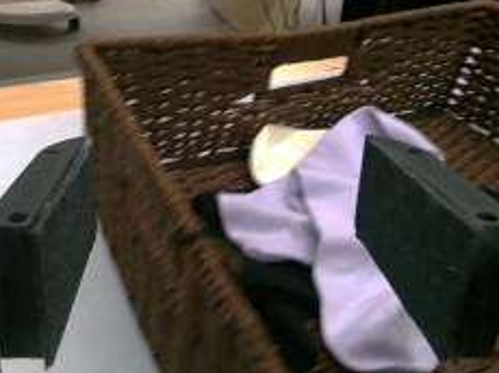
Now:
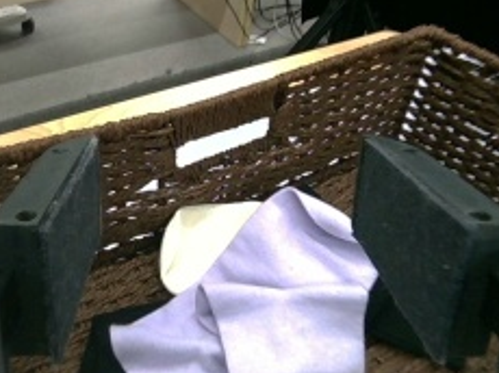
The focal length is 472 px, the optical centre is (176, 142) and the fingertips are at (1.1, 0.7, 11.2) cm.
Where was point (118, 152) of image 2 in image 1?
[231, 60]
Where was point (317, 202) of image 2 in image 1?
[391, 120]
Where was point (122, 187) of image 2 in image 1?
[227, 93]
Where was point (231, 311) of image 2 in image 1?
[317, 191]
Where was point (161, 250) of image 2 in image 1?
[251, 154]
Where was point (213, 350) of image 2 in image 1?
[302, 219]
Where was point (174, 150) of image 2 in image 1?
[271, 69]
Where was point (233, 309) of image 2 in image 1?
[319, 190]
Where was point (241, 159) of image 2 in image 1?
[321, 91]
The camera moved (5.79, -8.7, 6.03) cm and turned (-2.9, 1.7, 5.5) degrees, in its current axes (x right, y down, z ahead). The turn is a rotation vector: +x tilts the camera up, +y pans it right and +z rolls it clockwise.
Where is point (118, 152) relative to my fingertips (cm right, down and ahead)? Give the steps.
Match in image 1: (231, 60)
Lens distortion: small
Corrected for the turn = (231, 60) rotated by (2.9, -1.7, -5.5) degrees = (208, 31)
Shift in y = 31 − 152 = -121 px
Pixels from centre = 31 − 142 = -111 px
Depth = (focal length × move down − pixels from centre × move ahead) ÷ shift = (472 × (-8.7) − (-111) × 6.03) ÷ (-121) = (-4106.4 − (-669.33)) ÷ (-121) = -3437.07 ÷ (-121) = 28.4 cm
Right of the camera = (x − centre x) × depth ÷ focal length = (118 − 176) × 28.4 ÷ 472 = -3.5 cm
Down from the camera = (y − centre y) × depth ÷ focal length = (152 − 142) × 28.4 ÷ 472 = 0.6 cm
Offset = (right, down, depth) − fingertips = (-3.5, 0.6, 28.4) − (1.1, 0.7, 11.2) = (-4.6, -0.1, 17.2) cm
Is that point where the fingertips would close? no
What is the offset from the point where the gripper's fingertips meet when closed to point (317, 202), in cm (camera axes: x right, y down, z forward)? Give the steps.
Match in image 1: (391, 120)
Lens distortion: small
Corrected for the turn = (391, 120) rotated by (2.9, -1.7, -5.5) degrees = (371, 77)
Shift in y = 77 − 202 = -125 px
Pixels from centre = 77 − 142 = -65 px
Depth = (focal length × move down − pixels from centre × move ahead) ÷ shift = (472 × (-8.7) − (-65) × 6.03) ÷ (-125) = (-4106.4 − (-391.95)) ÷ (-125) = -3714.45 ÷ (-125) = 29.7 cm
Right of the camera = (x − centre x) × depth ÷ focal length = (317 − 176) × 29.7 ÷ 472 = 8.9 cm
Down from the camera = (y − centre y) × depth ÷ focal length = (202 − 142) × 29.7 ÷ 472 = 3.8 cm
Offset = (right, down, depth) − fingertips = (8.9, 3.8, 29.7) − (1.1, 0.7, 11.2) = (7.8, 3.1, 18.5) cm
Is that point where the fingertips would close? no
